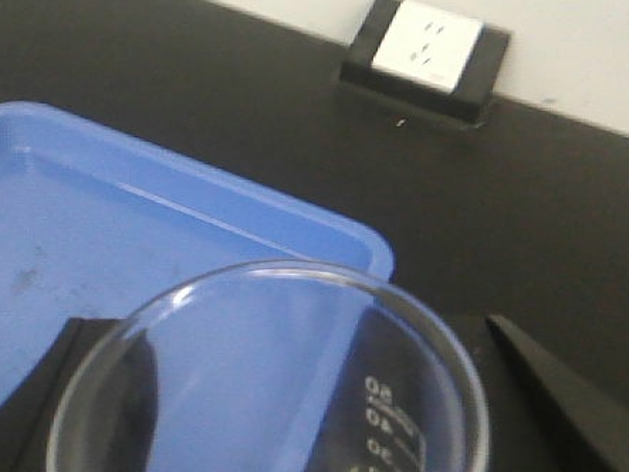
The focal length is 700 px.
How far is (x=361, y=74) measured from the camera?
70.8 centimetres

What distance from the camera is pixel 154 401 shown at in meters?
0.112

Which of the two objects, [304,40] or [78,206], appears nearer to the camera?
[78,206]

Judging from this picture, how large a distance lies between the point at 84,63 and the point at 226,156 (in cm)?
19.7

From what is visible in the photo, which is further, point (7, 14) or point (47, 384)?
point (7, 14)

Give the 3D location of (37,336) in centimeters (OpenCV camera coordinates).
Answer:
(-15.8, 5.8, 40.2)

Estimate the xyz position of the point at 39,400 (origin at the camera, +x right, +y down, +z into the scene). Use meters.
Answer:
(-0.036, 0.021, 0.092)

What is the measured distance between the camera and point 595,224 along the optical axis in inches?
23.56

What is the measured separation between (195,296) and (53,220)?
39.9cm

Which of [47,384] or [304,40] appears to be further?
[304,40]

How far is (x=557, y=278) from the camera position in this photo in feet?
1.750

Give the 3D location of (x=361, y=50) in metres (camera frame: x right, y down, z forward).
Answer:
(0.048, -0.191, 0.711)

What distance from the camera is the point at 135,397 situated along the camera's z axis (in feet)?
0.347

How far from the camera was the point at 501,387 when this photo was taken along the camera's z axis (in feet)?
0.326

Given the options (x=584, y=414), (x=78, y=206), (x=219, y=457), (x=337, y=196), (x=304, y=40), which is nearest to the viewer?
(x=584, y=414)

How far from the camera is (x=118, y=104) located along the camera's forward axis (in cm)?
61.4

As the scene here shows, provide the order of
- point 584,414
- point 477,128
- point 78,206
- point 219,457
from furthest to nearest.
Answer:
point 477,128
point 78,206
point 219,457
point 584,414

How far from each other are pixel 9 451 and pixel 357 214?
1.558 ft

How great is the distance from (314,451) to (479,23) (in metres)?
0.669

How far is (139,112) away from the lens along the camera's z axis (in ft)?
2.002

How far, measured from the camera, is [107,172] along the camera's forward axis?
0.520m

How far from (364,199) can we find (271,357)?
1.496ft

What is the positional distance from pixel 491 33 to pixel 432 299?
35.5 centimetres
